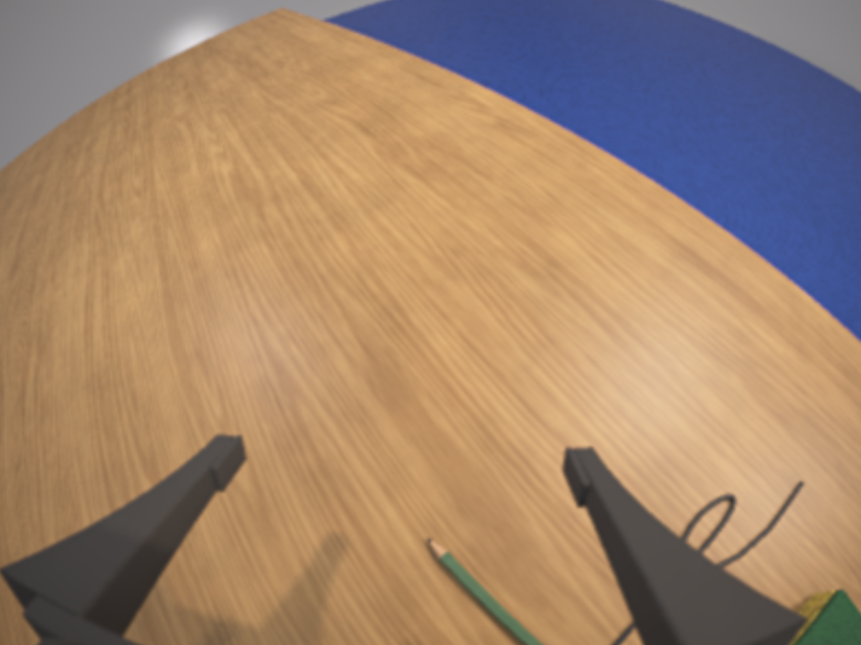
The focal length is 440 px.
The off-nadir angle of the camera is 35 degrees.
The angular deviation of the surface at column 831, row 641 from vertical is 90 degrees.
